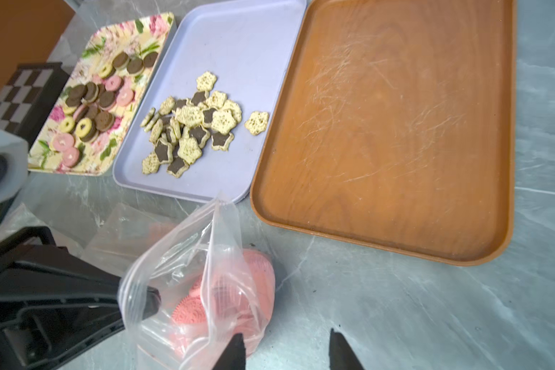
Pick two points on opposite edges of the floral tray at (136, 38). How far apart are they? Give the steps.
Physical size: about 29.8 cm
Opposite edges: (62, 173), (146, 17)
Apparent size = sqrt((146 - 62)^2 + (173 - 17)^2) = 177 px
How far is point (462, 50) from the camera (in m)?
0.24
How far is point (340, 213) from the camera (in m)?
0.23
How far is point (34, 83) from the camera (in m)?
0.44
